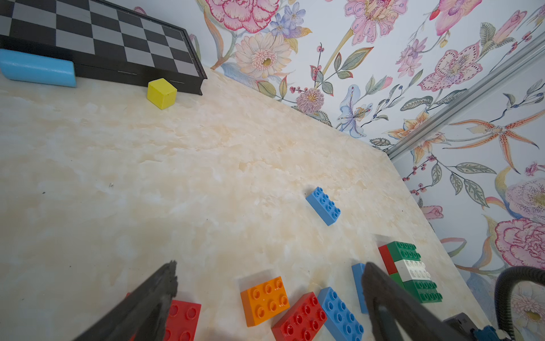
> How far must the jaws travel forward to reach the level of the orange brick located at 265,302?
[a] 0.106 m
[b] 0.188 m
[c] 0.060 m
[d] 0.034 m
[c]
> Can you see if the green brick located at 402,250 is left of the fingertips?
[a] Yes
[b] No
[b]
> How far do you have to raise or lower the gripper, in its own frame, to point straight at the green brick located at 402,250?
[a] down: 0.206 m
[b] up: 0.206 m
[a]
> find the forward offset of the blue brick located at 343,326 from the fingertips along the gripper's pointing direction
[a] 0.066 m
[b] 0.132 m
[a]
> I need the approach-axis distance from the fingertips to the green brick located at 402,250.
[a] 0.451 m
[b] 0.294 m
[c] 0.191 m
[c]
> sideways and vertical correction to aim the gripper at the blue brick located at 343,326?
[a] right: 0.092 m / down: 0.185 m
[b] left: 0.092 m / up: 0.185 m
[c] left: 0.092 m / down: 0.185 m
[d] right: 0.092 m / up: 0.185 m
[a]
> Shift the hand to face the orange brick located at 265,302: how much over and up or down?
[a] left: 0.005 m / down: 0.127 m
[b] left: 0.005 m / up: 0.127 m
[a]
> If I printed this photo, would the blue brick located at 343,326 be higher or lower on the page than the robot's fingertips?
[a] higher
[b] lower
[b]
